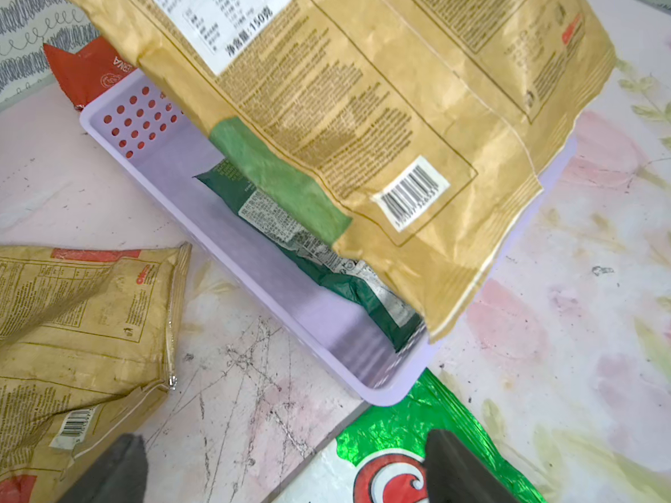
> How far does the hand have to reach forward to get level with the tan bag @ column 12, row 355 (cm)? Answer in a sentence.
Moving straight along its axis, the tool tip reaches the level of the tan bag @ column 12, row 355 after 16.0 cm.
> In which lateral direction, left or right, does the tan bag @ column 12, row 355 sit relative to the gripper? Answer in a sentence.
From the hand's current position, the tan bag @ column 12, row 355 is to the left.
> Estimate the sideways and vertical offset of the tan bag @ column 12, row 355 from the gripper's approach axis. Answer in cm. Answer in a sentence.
The in-plane displacement from the gripper axis to the tan bag @ column 12, row 355 amounts to 20.7 cm left and 12.0 cm down.
